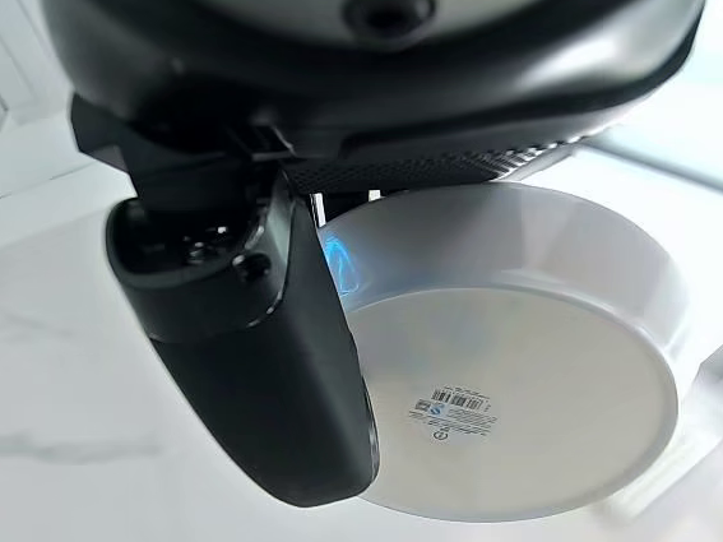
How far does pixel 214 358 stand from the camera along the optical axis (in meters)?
0.06

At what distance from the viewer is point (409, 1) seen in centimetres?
4.4

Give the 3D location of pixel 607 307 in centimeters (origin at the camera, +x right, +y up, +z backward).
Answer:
(5.8, -0.9, -9.1)

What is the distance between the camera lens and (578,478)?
126 millimetres

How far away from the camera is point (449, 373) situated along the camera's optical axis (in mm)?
105

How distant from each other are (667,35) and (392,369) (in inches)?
3.33

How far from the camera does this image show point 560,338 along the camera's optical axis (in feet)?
0.31

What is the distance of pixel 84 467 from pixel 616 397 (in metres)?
0.68

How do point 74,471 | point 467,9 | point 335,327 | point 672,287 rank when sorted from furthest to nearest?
point 74,471
point 672,287
point 335,327
point 467,9

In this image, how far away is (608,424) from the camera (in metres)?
0.11

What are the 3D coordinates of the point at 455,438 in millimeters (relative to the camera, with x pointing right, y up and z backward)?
(30, -54, -120)

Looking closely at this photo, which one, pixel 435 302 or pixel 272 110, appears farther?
pixel 435 302

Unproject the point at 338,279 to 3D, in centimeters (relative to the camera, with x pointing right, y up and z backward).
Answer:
(-0.6, -0.3, -9.8)

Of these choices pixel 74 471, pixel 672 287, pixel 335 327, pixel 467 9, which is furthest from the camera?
pixel 74 471

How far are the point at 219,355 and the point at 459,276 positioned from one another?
5.5 centimetres

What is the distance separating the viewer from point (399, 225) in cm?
9.8

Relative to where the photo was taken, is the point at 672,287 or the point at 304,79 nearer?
the point at 304,79

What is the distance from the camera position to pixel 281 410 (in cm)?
6.7

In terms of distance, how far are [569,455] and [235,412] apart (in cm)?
11.0

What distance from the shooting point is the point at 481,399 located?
0.361 ft

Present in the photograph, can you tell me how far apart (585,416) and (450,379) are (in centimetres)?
4.3

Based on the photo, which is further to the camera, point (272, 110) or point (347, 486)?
point (347, 486)

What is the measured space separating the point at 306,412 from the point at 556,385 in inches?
2.91
